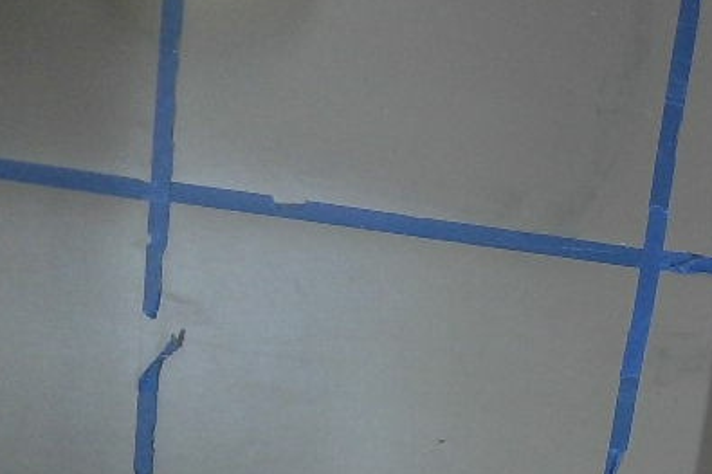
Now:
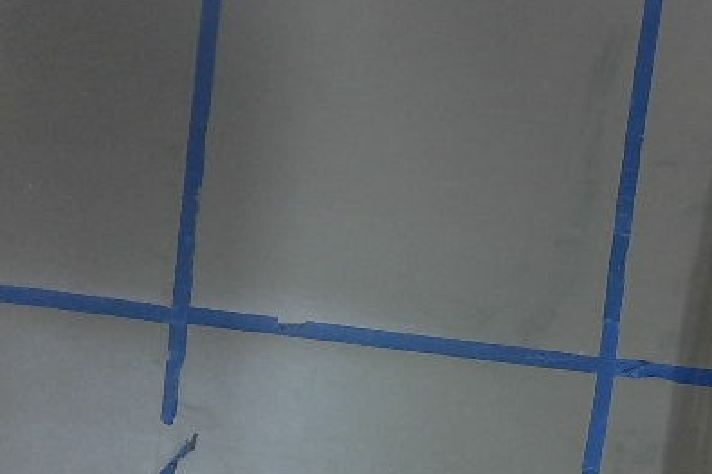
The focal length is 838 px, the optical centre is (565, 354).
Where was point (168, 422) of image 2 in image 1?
[151, 315]
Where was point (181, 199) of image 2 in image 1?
[157, 52]
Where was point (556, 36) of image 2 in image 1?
out of view
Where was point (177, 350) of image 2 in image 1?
[159, 232]
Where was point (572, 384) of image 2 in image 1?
[611, 279]
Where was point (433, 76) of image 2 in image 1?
out of view
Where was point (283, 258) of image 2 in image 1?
[279, 126]
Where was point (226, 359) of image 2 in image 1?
[215, 244]
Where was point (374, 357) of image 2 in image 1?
[384, 244]
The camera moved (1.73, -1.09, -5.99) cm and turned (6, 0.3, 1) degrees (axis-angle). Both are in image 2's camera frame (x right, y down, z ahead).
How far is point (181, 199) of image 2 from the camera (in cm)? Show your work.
Match in image 1: (157, 52)
Lens distortion: small
Without the rotation = (157, 52) rotated by (-6, -0.3, -1) degrees = (160, 154)
Shift in y = 154 - 199 = -45 px
Pixels from centre = 154 - 354 = -200 px
Depth = (focal length × move down - pixels from centre × move ahead) / shift = (838 × (-1.09) - (-200) × (-5.99)) / (-45) = (-913.42 - 1198) / (-45) = -2111.42 / (-45) = 46.9 cm
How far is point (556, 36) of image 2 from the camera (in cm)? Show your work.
Match in image 1: out of view, so can't triangulate
Depth ≈ 46.9 cm
